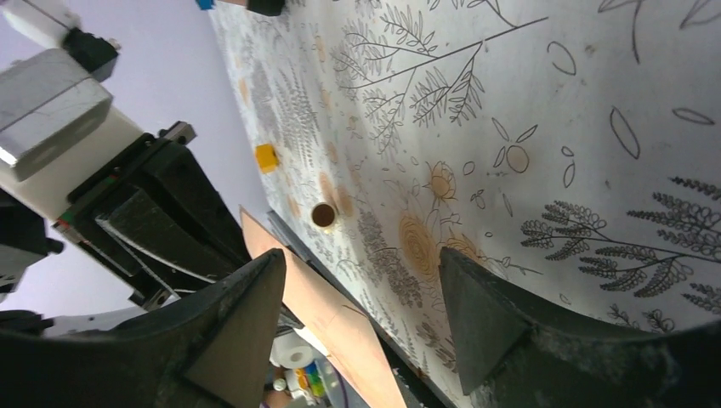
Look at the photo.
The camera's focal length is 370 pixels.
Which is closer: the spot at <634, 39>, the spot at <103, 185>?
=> Of the spot at <634, 39> and the spot at <103, 185>, the one in front from the camera's view is the spot at <634, 39>.
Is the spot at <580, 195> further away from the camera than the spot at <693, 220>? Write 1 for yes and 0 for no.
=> 1
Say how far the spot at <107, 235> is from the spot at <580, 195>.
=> A string stretched from the spot at <107, 235> to the spot at <580, 195> would measure 0.196 metres.
